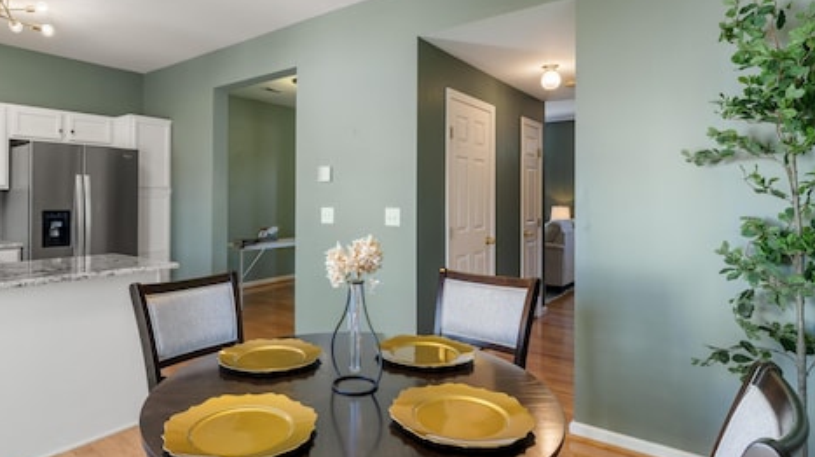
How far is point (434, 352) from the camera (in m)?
1.593
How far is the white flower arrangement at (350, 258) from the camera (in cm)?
138.1
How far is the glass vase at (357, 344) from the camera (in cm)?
141.6
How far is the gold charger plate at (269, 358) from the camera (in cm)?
154.1
